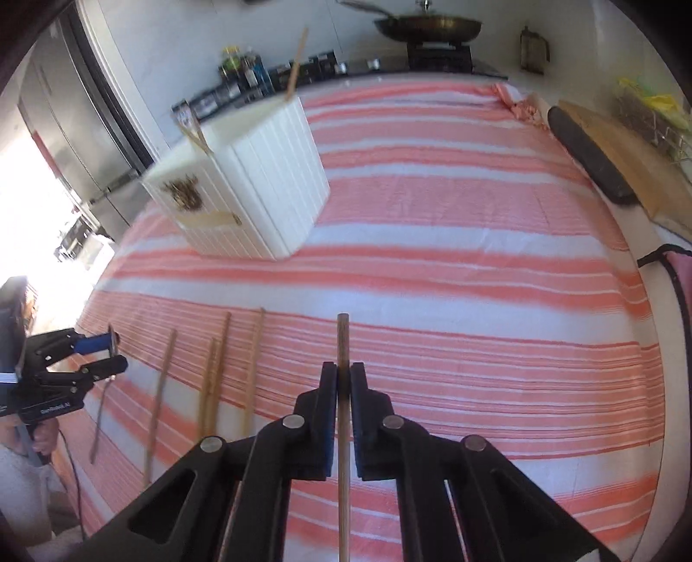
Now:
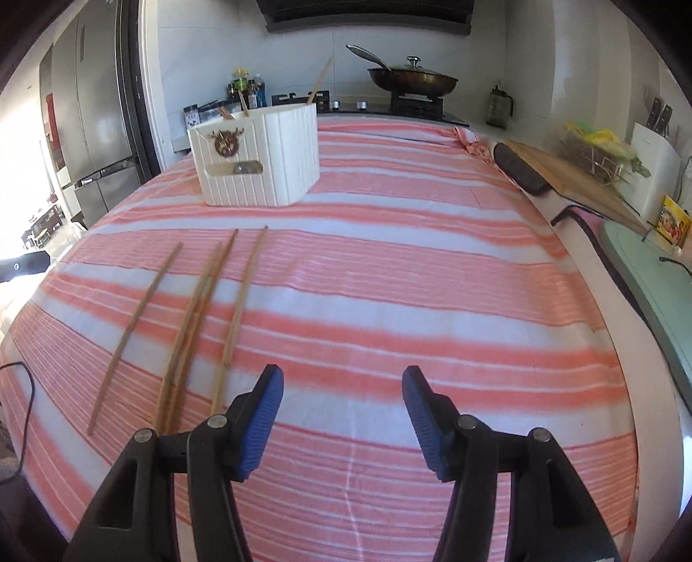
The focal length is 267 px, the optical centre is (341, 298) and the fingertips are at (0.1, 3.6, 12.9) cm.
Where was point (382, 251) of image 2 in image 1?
[416, 351]
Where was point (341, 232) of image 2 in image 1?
[358, 315]
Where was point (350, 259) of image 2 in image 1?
[371, 371]
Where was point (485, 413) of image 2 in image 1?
out of view
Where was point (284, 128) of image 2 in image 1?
[250, 162]
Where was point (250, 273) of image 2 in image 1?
[251, 396]
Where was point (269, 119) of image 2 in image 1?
[222, 158]
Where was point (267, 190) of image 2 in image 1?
[256, 243]
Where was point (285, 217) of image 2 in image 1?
[286, 285]
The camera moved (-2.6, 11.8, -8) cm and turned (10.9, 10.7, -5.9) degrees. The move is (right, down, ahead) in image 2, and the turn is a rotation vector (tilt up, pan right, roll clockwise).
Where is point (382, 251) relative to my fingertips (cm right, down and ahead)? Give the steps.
Match in image 1: (416, 351)
Lens distortion: small
Corrected for the turn = (416, 351) rotated by (-10.9, -10.7, 5.9) degrees = (359, 409)
Shift in y = 409 - 251 = 158 px
Pixels from centre = 409 - 298 = 111 px
Depth = (focal length * move down - pixels from centre * move ahead) / shift = (267 * 11.8 - 111 * (-8)) / 158 = (3150.6 - (-888)) / 158 = 4038.6 / 158 = 25.6 cm
Right of the camera ~ 4.0 cm
Down from the camera ~ -4.7 cm
From the fingertips = (right, down, depth) - fingertips = (4.0, -4.7, 25.6) - (0.1, 3.6, 12.9) = (3.9, -8.3, 12.7) cm
Would closing now pinch that exact spot? no
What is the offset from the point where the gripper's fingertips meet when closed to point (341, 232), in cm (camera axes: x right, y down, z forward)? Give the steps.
Match in image 1: (358, 315)
Lens distortion: small
Corrected for the turn = (358, 315) rotated by (-10.9, -10.7, 5.9) degrees = (303, 367)
Shift in y = 367 - 232 = 135 px
Pixels from centre = 367 - 298 = 69 px
Depth = (focal length * move down - pixels from centre * move ahead) / shift = (267 * 11.8 - 69 * (-8)) / 135 = (3150.6 - (-552)) / 135 = 3702.6 / 135 = 27.4 cm
Right of the camera ~ -0.1 cm
Down from the camera ~ -6.9 cm
From the fingertips = (right, down, depth) - fingertips = (-0.1, -6.9, 27.4) - (0.1, 3.6, 12.9) = (-0.2, -10.5, 14.5) cm
Would closing now pinch that exact spot? no
